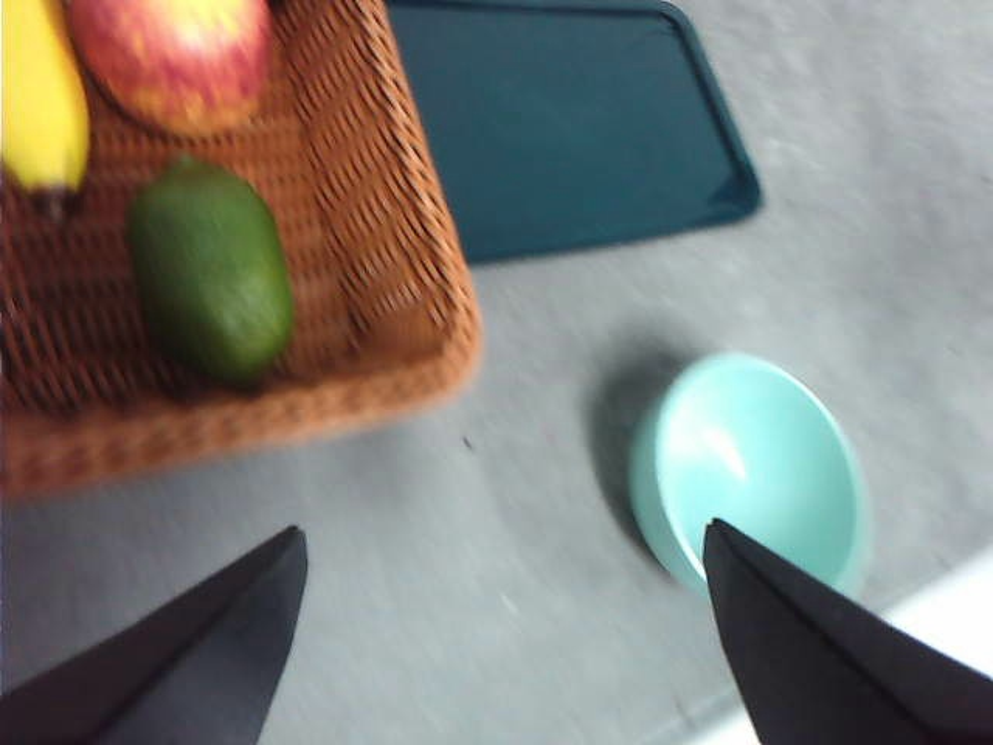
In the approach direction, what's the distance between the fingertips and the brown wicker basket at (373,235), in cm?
20.2 centimetres
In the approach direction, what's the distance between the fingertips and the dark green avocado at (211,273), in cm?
13.3 centimetres
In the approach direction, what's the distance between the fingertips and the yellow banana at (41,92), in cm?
16.0 centimetres
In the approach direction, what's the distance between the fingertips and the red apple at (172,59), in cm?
17.4 centimetres
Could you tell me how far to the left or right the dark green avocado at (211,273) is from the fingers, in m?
0.102 metres left
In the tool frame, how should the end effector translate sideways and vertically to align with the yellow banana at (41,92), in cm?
16.4 centimetres left / 7.7 centimetres up
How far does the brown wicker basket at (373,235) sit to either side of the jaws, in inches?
2.3 inches left
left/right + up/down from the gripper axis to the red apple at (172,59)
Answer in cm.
12.2 centimetres left / 8.8 centimetres up
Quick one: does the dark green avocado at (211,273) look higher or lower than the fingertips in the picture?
higher
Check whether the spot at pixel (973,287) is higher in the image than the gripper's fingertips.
yes
